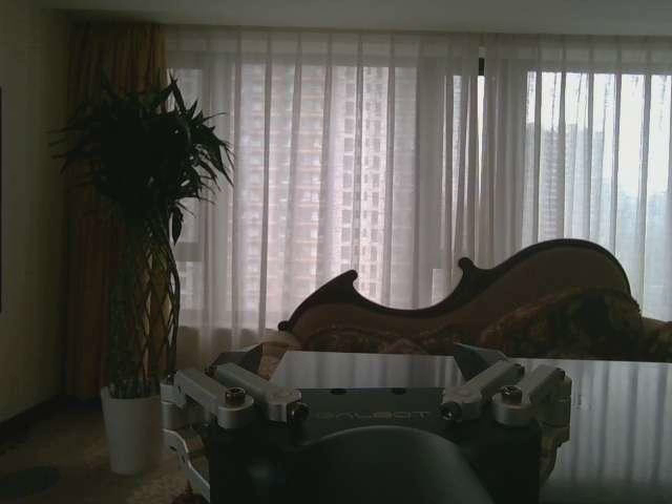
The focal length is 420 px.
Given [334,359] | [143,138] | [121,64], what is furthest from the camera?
[121,64]

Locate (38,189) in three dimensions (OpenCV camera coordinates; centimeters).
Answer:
(-160.5, -36.4, 221.3)

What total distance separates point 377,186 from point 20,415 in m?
2.33

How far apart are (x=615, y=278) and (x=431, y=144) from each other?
125.2 cm

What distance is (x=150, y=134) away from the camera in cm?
170.1

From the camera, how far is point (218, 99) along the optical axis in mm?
2559

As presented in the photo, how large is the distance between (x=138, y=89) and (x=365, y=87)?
1.33 meters

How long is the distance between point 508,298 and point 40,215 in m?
2.46

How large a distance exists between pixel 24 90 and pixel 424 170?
2.20 metres

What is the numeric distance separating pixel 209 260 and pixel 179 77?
3.753 feet

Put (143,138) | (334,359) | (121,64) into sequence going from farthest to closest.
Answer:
(121,64) > (143,138) > (334,359)

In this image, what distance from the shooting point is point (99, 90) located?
233.2 cm

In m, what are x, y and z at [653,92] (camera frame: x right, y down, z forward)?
(1.975, -1.023, 2.555)

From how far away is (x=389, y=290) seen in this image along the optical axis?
8.419 ft

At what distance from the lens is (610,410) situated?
52.0 cm

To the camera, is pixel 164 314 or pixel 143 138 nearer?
pixel 143 138

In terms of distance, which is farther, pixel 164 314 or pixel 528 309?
pixel 164 314

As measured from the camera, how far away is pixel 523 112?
257.2 centimetres

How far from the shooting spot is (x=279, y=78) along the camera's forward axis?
254.7cm

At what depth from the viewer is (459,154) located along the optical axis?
8.421 ft

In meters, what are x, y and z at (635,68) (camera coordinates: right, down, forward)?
(1.866, -1.175, 2.558)

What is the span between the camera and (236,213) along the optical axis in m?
2.56

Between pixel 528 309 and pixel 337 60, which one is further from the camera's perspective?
pixel 337 60
